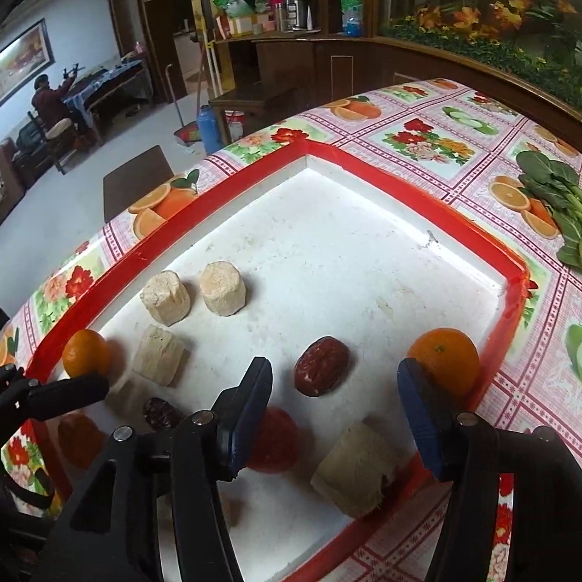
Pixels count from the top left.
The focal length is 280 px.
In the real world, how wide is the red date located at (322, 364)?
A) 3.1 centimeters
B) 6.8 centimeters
A) 3.1 centimeters
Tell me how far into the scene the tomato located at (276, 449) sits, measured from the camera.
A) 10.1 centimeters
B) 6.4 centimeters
A) 10.1 centimeters
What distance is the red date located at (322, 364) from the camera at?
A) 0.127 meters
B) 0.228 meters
A) 0.127 meters
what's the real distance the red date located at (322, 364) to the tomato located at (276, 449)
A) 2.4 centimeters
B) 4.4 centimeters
B) 4.4 centimeters
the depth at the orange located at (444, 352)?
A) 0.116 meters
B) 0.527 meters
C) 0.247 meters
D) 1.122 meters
A) 0.116 meters
